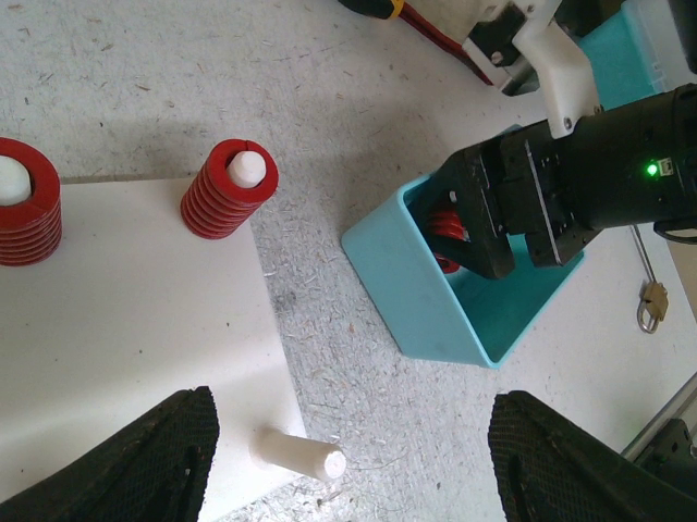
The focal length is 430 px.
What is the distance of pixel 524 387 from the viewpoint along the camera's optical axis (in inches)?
13.52

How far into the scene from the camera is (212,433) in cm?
9.4

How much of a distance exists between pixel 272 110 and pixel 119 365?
176 mm

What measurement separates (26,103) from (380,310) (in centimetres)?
21.3

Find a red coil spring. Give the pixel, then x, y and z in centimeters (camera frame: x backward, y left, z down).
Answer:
[443,232], at (-24.3, -5.0, -1.9)

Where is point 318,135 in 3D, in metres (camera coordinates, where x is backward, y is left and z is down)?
(-0.286, 0.025, -0.088)

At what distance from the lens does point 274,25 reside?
0.942 feet

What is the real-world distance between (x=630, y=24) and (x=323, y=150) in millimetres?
434

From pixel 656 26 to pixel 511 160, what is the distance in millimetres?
419

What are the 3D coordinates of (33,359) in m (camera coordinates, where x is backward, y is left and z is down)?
(-0.161, 0.124, 0.036)

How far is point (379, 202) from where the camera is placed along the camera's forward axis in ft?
0.991

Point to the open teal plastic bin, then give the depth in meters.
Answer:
(419, 315), 0.246 meters

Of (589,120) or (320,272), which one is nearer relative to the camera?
(589,120)

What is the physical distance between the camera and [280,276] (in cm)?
24.5

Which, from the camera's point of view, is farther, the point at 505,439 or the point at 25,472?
the point at 25,472

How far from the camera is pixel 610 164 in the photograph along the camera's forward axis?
0.189m

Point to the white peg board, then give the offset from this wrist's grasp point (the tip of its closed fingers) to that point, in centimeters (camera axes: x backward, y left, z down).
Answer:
[142, 315], offset (-9.1, 9.5, -1.2)

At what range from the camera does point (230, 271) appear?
0.700 feet

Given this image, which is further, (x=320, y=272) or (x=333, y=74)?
(x=333, y=74)

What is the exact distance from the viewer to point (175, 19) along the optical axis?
247 mm
